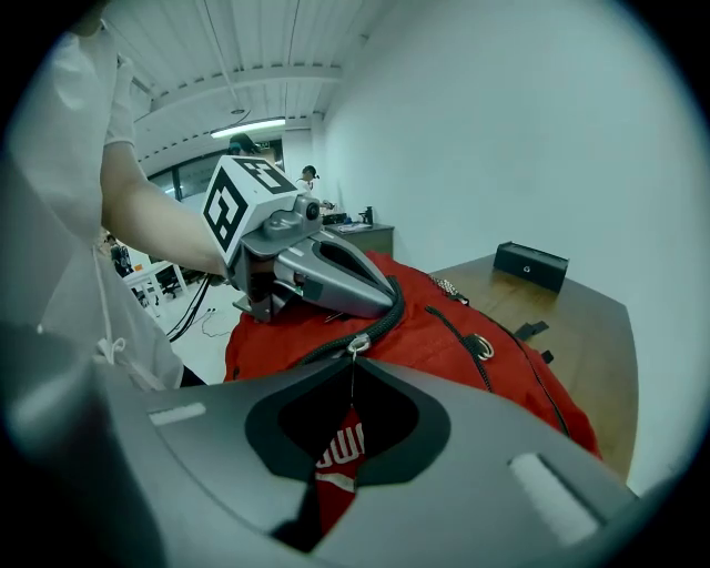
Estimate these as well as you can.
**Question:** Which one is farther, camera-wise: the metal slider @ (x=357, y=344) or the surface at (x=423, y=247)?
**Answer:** surface at (x=423, y=247)

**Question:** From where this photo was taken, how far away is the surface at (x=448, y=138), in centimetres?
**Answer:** 68.4

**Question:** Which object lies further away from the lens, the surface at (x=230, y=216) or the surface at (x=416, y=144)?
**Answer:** surface at (x=416, y=144)

